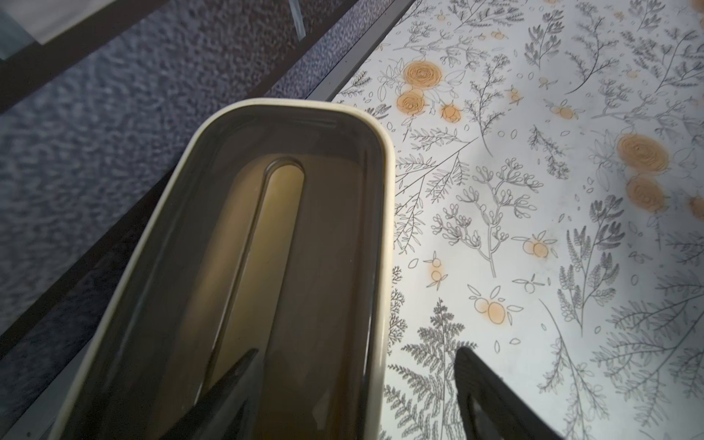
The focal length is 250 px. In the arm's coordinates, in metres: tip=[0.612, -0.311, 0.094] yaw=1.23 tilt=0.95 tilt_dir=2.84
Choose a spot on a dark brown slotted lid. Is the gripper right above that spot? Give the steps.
Dark brown slotted lid: pixel (255, 272)
Where the gripper would land: (356, 358)
Offset right in the image ≈ -0.048 m
Offset up in the image ≈ 0.034 m
Image right, in the arm's axes = (cos(yaw), sin(yaw)) = (cos(1.23), sin(1.23)) = (0.334, 0.942)
Image up, in the arm's axes = (-sin(yaw), cos(yaw)) = (-0.942, 0.334)
Move = offset right * image right + offset up * image up = -0.048 * (0.334, 0.942) + 0.034 * (-0.942, 0.334) = (-0.048, -0.034) m
Goal = tip + move = (0.612, -0.311) + (-0.048, -0.034) = (0.564, -0.345) m
Distance to move = sqrt((-0.048)^2 + (-0.034)^2) = 0.059 m
Lined up (within 0.02 m)? 0.059 >= 0.02, so no
